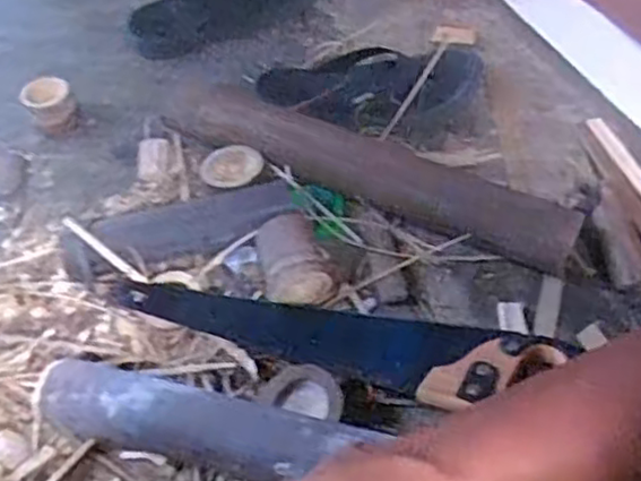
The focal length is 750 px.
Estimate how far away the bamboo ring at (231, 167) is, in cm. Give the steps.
Edge pixels: (199, 177), (264, 160)
Physical size ≈ 7.6 cm
Apparent size = √((264 − 199)² + (177 − 160)²) = 67 px
Distance from the camera = focal length × physical size / apparent size = 750 × 7.6 / 67 = 85.1 cm
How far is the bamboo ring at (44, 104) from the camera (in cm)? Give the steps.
Edge pixels: (19, 101), (76, 101)
Physical size ≈ 7.0 cm
Apparent size = 76 − 19 = 57 px
Distance from the camera = focal length × physical size / apparent size = 750 × 7.0 / 57 = 92.1 cm
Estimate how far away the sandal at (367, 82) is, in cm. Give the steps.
Edge pixels: (257, 93), (482, 71)
Physical size ≈ 28.3 cm
Apparent size = √((482 − 257)² + (93 − 71)²) = 226 px
Distance from the camera = focal length × physical size / apparent size = 750 × 28.3 / 226 = 93.9 cm
